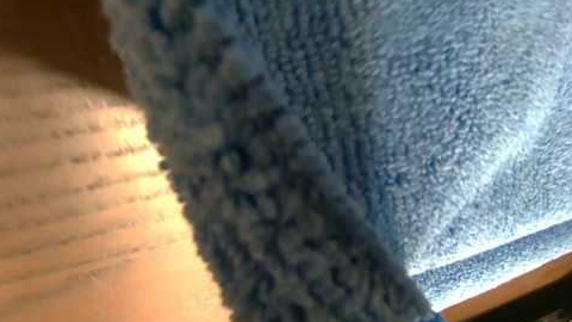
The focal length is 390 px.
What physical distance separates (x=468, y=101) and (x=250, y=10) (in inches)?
2.44

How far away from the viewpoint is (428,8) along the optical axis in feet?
0.272

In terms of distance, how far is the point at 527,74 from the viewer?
0.343 feet

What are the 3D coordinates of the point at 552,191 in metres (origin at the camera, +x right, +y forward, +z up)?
(0.103, 0.141, -0.012)

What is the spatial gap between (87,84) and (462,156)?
0.094m

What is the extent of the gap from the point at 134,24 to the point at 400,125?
62 millimetres

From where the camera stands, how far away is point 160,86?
2.80 inches

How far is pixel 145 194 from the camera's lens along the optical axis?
0.097 metres

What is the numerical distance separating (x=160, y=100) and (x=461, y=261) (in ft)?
0.457

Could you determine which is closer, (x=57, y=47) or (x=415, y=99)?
(x=57, y=47)

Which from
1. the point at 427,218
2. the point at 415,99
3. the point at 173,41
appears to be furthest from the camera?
the point at 427,218

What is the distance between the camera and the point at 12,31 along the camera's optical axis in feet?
0.215

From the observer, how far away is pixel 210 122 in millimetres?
73

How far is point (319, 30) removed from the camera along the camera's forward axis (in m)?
0.077

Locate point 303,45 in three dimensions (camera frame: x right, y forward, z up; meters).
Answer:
(0.004, 0.077, 0.023)

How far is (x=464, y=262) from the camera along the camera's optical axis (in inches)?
6.22

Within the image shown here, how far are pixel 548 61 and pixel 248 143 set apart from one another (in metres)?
0.090

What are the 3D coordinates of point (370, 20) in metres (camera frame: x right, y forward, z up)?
(0.017, 0.079, 0.028)

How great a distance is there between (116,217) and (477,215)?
11.4 centimetres

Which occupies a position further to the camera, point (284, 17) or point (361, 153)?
point (361, 153)

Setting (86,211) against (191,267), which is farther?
(191,267)

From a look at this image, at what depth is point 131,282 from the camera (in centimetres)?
11.8

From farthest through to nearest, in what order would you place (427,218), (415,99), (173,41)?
(427,218), (415,99), (173,41)
